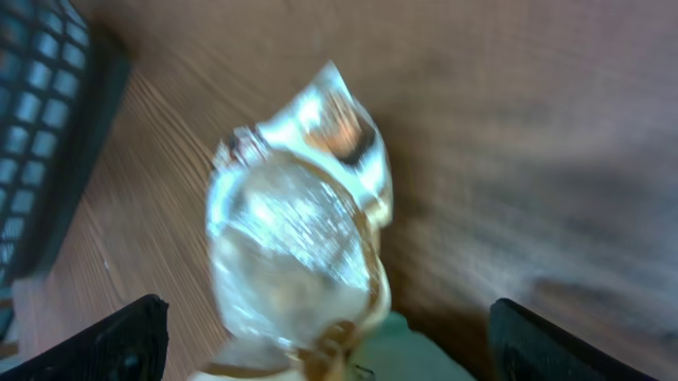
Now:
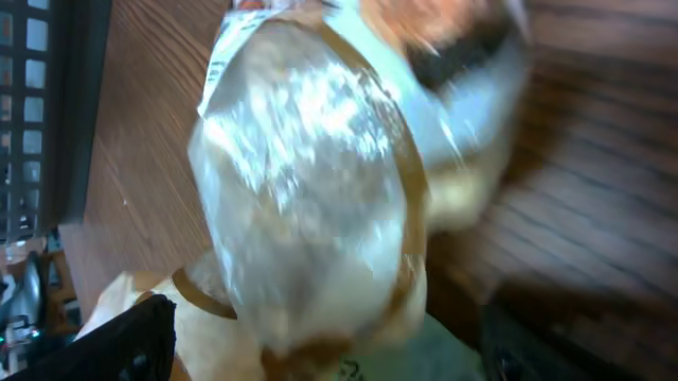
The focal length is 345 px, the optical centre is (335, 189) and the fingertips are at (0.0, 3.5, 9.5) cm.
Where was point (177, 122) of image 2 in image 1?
[175, 203]
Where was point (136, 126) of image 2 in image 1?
[131, 199]
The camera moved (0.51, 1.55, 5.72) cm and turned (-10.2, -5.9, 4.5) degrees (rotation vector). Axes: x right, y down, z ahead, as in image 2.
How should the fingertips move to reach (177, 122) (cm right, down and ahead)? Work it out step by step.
Same point in image 1: (175, 203)
Lens distortion: small
Without the rotation = (175, 203) rotated by (10.2, 5.9, -4.5) degrees = (215, 153)
Shift in x = 215 - 177 = 38 px
Pixels from centre = 215 - 335 = -120 px
Depth = (focal length × move right - pixels from centre × move ahead) / shift = (345 × 0.51 - (-120) × 5.72) / 38 = (175.95 - (-686.4)) / 38 = 862.35 / 38 = 22.7 cm
Right of the camera = (x - centre x) × depth / focal length = (177 - 335) × 22.7 / 345 = -10.4 cm
Down from the camera = (y - centre y) × depth / focal length = (122 - 189) × 22.7 / 345 = -4.4 cm
Offset = (right, down, depth) - fingertips = (-10.4, -4.4, 22.7) - (0.0, 3.5, 9.5) = (-10.4, -7.9, 13.2) cm
Would closing now pinch that exact spot? no
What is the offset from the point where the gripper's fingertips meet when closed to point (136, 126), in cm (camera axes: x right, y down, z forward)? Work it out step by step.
Same point in image 1: (131, 199)
Lens distortion: small
Without the rotation = (131, 199) rotated by (10.2, 5.9, -4.5) degrees = (174, 152)
Shift in x = 174 - 136 = 38 px
Pixels from centre = 174 - 335 = -161 px
Depth = (focal length × move right - pixels from centre × move ahead) / shift = (345 × 0.51 - (-161) × 5.72) / 38 = (175.95 - (-920.92)) / 38 = 1096.87 / 38 = 28.9 cm
Right of the camera ≈ -16.9 cm
Down from the camera ≈ -5.3 cm
Offset = (right, down, depth) - fingertips = (-16.9, -5.3, 28.9) - (0.0, 3.5, 9.5) = (-16.9, -8.8, 19.4) cm
Would closing now pinch that exact spot? no
